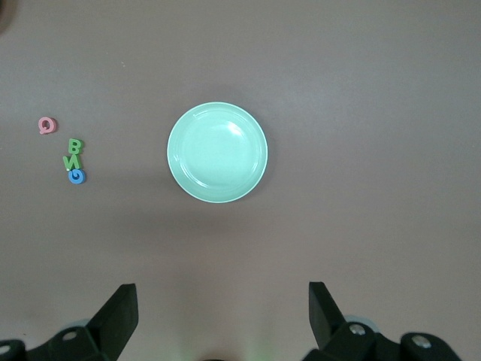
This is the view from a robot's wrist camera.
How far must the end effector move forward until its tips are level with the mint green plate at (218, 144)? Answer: about 44 centimetres
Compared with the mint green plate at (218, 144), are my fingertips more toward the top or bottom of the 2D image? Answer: bottom
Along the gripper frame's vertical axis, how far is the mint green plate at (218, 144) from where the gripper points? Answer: 8 centimetres up
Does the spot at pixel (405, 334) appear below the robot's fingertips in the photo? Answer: yes
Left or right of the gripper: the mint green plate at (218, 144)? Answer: left
